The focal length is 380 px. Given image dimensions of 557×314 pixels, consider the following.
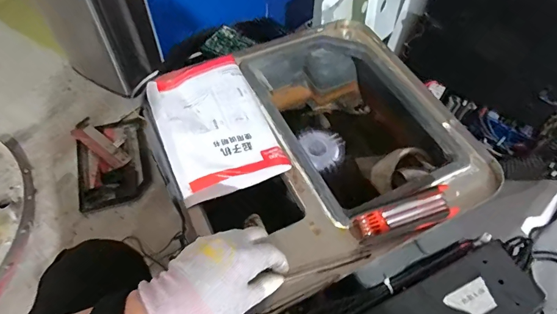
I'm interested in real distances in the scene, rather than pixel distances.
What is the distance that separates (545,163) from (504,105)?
0.174m

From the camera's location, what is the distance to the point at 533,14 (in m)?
0.833

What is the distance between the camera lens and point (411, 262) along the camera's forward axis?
0.426m

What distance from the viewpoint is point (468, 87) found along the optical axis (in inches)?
38.88

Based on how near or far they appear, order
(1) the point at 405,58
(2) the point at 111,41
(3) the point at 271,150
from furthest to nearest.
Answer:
(2) the point at 111,41
(1) the point at 405,58
(3) the point at 271,150

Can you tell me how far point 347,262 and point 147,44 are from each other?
3.518 ft

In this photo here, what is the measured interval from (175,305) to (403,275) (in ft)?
0.818

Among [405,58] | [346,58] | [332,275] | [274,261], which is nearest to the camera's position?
[274,261]

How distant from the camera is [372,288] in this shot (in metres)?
0.407

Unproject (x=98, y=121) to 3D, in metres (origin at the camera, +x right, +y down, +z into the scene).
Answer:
(-0.584, -0.116, 1.227)

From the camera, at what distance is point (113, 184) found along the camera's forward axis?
1113mm

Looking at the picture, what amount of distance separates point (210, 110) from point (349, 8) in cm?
59.7

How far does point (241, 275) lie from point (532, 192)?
0.864 metres

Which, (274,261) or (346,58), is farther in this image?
(346,58)

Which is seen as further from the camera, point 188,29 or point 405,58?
point 188,29

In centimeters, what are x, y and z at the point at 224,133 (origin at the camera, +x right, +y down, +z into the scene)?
(-6.8, -3.0, 47.5)

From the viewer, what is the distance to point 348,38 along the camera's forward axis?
2.048 feet

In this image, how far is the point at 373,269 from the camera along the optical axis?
1.364ft

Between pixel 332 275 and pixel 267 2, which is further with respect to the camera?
pixel 267 2

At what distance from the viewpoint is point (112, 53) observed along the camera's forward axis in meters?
1.237

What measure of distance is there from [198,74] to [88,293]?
1.107ft

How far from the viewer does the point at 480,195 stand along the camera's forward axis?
46.3 cm

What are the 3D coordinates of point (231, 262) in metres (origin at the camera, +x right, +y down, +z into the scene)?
(-0.040, 0.089, 0.320)
